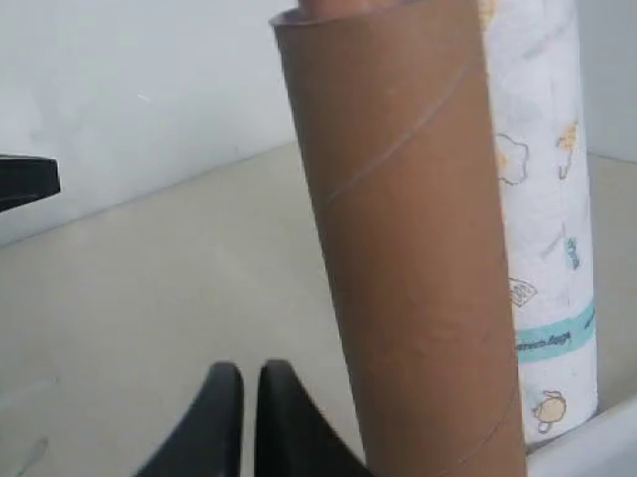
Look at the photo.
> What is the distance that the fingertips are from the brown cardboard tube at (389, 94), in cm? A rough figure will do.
About 7 cm straight-line.
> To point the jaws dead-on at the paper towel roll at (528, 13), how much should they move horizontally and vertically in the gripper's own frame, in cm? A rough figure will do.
It's 12 cm right and 7 cm up in the gripper's frame.
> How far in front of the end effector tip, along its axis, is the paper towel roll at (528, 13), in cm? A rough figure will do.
Looks like 18 cm.
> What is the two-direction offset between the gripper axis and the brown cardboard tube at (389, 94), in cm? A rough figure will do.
Go 3 cm right and 5 cm up.
